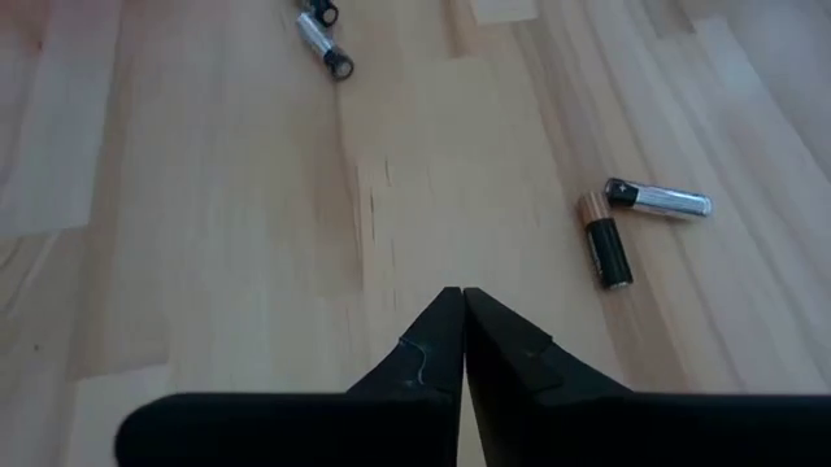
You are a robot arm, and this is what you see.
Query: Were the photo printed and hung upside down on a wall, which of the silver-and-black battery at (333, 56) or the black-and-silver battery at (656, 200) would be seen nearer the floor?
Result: the silver-and-black battery
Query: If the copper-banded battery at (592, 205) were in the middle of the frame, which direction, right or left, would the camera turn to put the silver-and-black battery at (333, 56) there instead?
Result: left
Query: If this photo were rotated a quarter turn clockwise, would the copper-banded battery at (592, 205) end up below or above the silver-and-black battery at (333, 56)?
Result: below
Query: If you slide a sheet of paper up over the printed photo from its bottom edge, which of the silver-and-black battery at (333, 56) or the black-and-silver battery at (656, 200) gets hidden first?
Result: the black-and-silver battery
